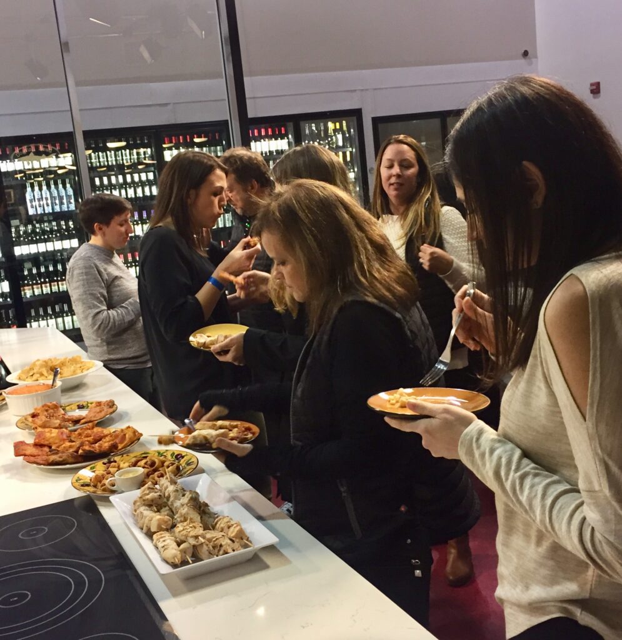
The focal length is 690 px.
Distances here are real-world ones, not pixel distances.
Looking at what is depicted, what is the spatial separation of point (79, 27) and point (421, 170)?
11.0 feet

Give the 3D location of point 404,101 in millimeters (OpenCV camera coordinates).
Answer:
(835, -1946, 6145)

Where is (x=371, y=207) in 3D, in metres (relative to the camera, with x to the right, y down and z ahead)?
(0.29, -0.54, 3.32)

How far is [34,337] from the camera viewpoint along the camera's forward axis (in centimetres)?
396

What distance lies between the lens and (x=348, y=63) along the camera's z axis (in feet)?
19.4

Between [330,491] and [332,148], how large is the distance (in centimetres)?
499

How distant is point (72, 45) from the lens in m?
5.11

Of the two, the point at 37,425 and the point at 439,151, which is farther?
the point at 439,151

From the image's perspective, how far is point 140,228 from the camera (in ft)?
18.8

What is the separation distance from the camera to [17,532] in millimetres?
1471

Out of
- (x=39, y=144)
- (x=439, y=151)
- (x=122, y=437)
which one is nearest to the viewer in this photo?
(x=122, y=437)

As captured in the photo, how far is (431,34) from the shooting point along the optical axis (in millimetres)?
6160

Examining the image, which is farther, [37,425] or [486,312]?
[37,425]

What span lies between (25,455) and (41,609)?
2.41 ft

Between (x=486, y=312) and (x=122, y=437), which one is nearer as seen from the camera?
(x=486, y=312)

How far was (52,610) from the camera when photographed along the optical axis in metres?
1.15

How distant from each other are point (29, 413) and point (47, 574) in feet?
3.44

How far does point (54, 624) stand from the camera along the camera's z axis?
1112mm

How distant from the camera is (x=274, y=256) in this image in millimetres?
1613

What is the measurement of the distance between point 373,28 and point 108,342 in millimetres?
4014

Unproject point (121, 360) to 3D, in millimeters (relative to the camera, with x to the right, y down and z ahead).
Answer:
(-937, 199, 3412)

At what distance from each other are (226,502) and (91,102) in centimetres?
449

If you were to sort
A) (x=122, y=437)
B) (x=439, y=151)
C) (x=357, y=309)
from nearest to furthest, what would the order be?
1. (x=357, y=309)
2. (x=122, y=437)
3. (x=439, y=151)
